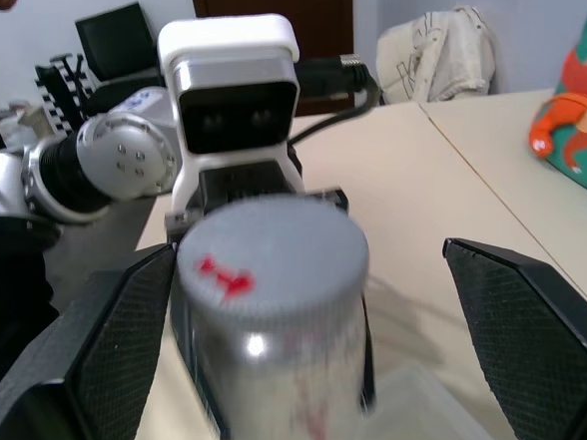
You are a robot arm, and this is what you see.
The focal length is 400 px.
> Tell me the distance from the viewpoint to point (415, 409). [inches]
9.9 in
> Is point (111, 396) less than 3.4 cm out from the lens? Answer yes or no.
no
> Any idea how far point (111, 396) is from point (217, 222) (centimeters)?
5.3 cm
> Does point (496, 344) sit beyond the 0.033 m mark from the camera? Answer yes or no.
yes
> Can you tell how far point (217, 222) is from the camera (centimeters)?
10.8 cm
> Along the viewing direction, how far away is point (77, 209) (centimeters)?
27.5 cm
